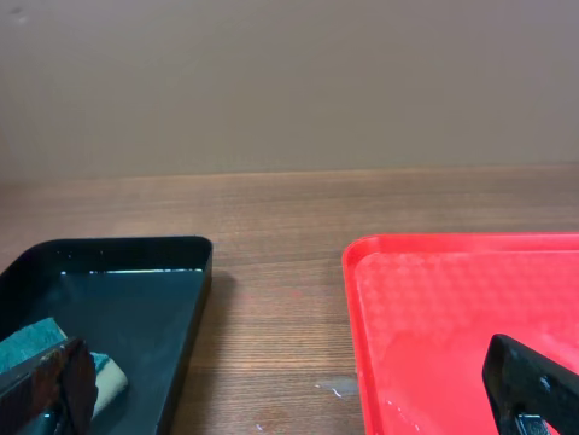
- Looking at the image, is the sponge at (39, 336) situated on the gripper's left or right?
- left
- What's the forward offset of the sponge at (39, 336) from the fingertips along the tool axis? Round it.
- 15 centimetres
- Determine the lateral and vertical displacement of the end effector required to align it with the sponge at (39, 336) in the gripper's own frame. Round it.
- 19 centimetres left, 13 centimetres down
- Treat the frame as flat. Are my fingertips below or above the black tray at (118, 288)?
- below
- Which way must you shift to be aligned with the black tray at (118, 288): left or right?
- left
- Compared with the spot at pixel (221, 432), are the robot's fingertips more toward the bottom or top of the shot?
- top
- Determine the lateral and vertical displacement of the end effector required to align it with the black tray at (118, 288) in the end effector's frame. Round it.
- 17 centimetres left, 16 centimetres down
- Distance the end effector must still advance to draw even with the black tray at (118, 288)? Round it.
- 24 centimetres
